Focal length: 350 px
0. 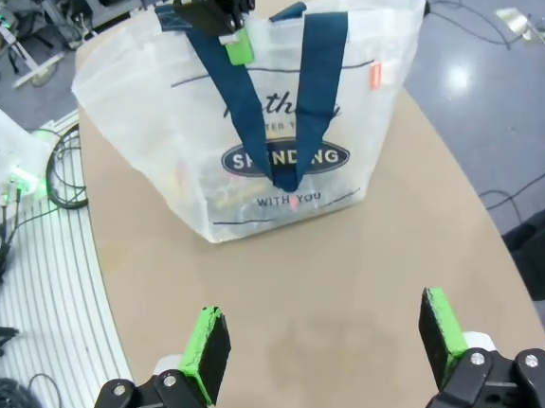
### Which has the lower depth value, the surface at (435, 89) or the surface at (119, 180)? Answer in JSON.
{"value": "surface at (119, 180)"}

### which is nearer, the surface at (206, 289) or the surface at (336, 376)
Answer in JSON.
{"value": "surface at (336, 376)"}

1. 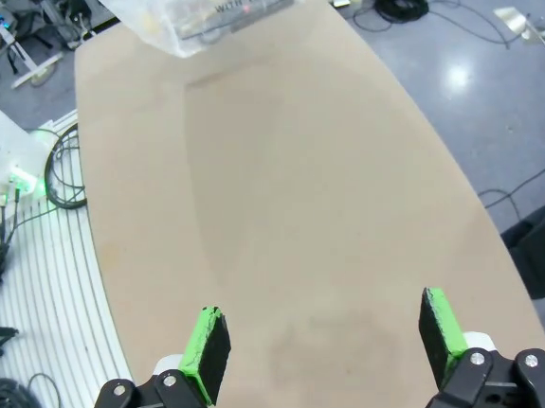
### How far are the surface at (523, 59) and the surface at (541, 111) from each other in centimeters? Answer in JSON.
{"value_cm": 35.8}

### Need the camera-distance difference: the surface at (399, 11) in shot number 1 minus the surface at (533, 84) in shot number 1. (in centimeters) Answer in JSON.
{"value_cm": 24.6}

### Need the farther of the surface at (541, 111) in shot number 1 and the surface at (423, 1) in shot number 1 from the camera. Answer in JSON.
{"value": "surface at (423, 1) in shot number 1"}

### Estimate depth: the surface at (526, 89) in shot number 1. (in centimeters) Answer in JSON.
{"value_cm": 133.8}

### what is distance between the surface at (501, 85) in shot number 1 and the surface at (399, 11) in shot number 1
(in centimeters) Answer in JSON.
{"value_cm": 67.3}

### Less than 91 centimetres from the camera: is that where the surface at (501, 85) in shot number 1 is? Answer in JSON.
{"value": false}

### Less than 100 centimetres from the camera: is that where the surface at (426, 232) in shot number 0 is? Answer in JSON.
{"value": true}

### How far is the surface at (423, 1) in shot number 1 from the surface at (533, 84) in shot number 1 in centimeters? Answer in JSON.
{"value_cm": 76.4}

